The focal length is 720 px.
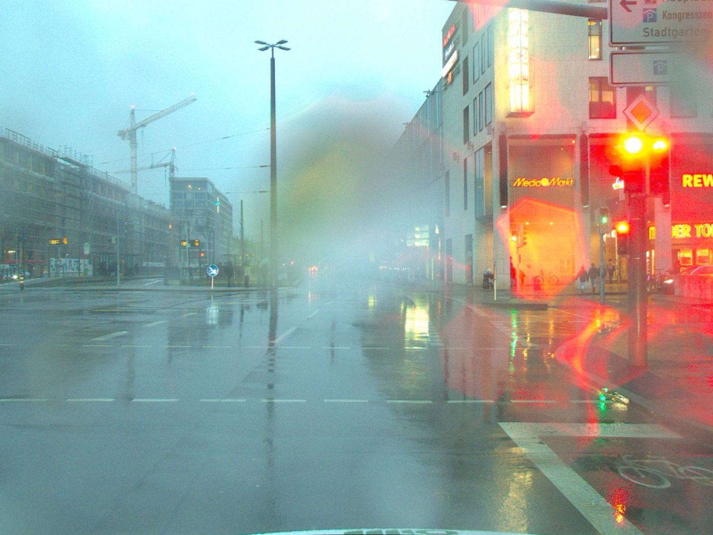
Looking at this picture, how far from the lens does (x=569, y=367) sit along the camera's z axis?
36.0 feet

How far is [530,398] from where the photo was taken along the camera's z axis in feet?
27.2

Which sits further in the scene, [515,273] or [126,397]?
[515,273]

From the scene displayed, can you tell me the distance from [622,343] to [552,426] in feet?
14.8

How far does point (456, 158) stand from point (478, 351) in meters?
14.8

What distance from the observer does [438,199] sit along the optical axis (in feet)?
186

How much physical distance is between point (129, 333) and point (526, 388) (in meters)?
9.05

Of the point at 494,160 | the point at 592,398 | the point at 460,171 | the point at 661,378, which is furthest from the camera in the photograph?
the point at 460,171

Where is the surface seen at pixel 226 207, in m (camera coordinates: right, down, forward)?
(-7.09, -3.14, 39.32)

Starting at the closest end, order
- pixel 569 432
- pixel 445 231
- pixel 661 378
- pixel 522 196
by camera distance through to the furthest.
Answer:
pixel 569 432, pixel 661 378, pixel 522 196, pixel 445 231

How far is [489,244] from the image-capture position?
5102 centimetres

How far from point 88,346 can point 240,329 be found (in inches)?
1059

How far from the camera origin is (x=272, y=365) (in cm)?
1039

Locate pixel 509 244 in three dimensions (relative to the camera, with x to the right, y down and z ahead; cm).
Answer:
(958, -139, 4512)

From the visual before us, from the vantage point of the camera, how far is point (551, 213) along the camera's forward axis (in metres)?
48.5

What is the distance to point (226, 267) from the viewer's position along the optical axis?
129 feet

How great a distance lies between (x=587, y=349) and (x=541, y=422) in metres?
6.28

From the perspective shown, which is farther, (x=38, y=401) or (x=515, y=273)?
(x=515, y=273)

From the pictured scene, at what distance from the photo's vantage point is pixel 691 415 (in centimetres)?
720

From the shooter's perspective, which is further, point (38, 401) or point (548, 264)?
point (548, 264)

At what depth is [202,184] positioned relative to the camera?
3901cm

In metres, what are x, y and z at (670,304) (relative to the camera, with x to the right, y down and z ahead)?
(10.39, 1.17, 23.69)

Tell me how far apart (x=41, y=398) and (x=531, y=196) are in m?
43.8
